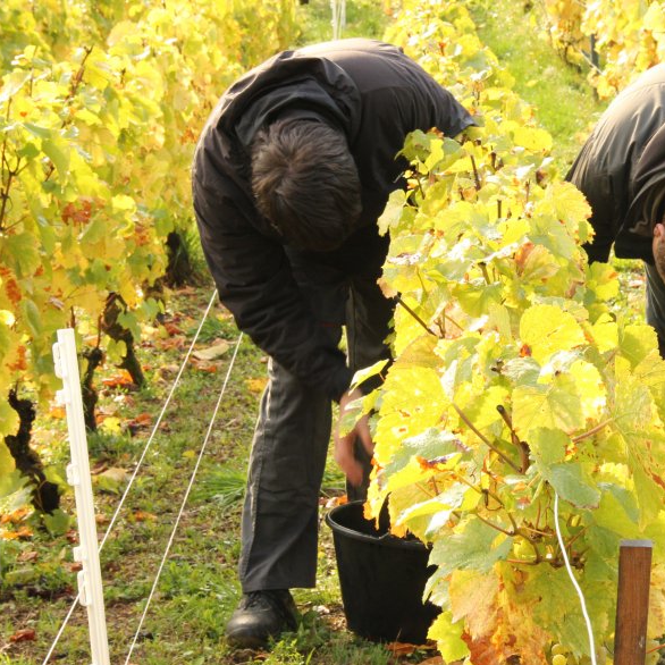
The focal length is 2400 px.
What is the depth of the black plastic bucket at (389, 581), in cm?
625.4
